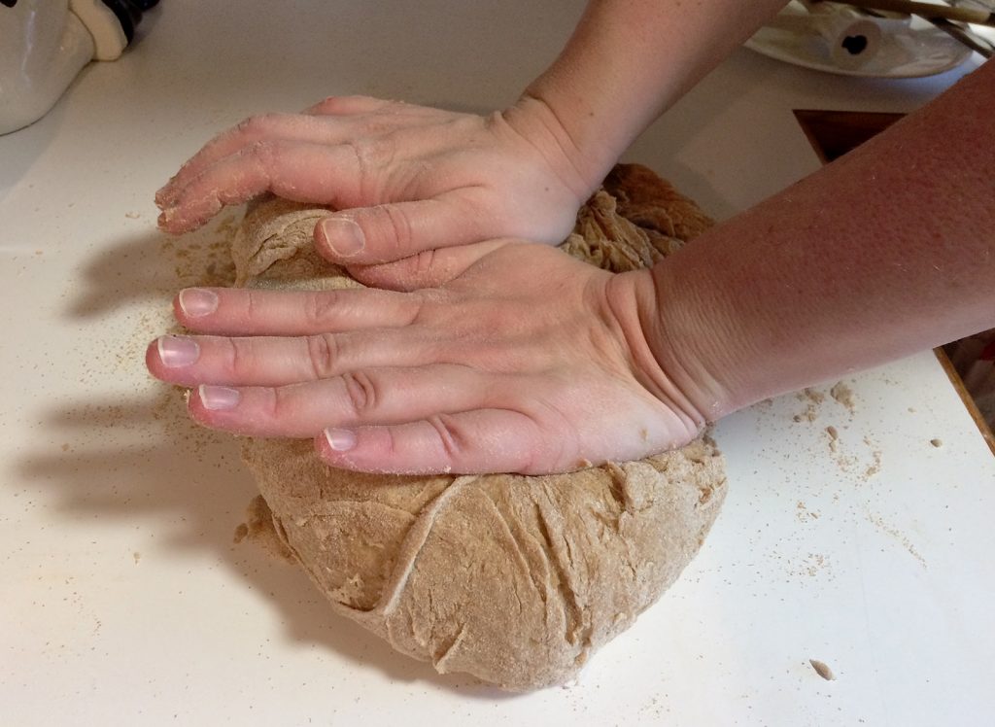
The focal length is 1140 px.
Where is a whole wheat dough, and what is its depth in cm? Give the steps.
Pixel: (492, 529)
Edge pixels: (325, 210), (564, 680)
Span in pixels = √((564 − 325)² + (680 − 210)²) = 527 px
Actual span ≈ 17.0 cm
Depth = focal length × actual span / span in pixels = 1140 × 17.0 / 527 = 36.8 cm
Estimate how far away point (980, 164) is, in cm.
30.9
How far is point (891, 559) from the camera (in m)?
0.434
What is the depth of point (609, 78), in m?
0.441
